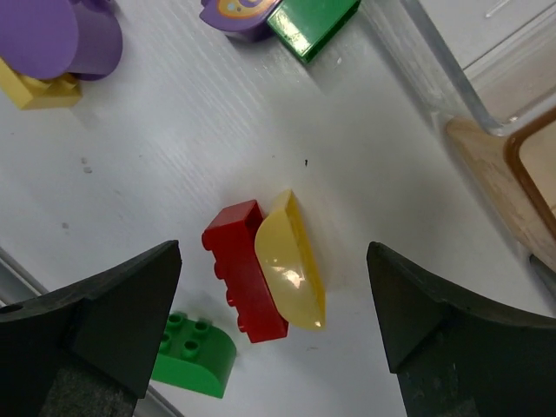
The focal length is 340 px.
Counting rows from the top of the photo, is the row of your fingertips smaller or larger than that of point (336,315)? smaller
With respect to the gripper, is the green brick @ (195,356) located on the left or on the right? left
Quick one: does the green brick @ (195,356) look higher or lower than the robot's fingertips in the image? lower
